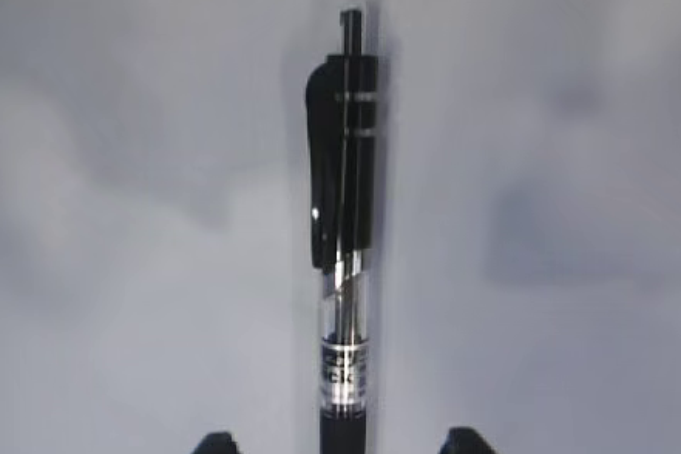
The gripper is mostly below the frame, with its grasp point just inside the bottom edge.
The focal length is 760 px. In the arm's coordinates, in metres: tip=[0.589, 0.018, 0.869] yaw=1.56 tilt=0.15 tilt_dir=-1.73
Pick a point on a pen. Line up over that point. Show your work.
Pen: pixel (343, 355)
Where the gripper would land: (369, 289)
Error right in the picture ~ -0.006 m
Error up in the picture ~ -0.015 m
Picture right, in the arm's axes = (cos(yaw), sin(yaw)) = (cos(1.56), sin(1.56)) = (0.011, 1.000)
Picture up, in the arm's axes = (-sin(yaw), cos(yaw)) = (-1.000, 0.011)
Move = error right * picture right + error up * picture up = -0.006 * (0.011, 1.000) + (-0.015) * (-1.000, 0.011) = (0.015, -0.006) m
New position = tip + move = (0.589, 0.018) + (0.015, -0.006) = (0.604, 0.012) m
Distance to move = sqrt(0.015**2 + (-0.006)**2) = 0.016 m
Lined up already (within 0.02 m)? 0.016 < 0.02, so yes
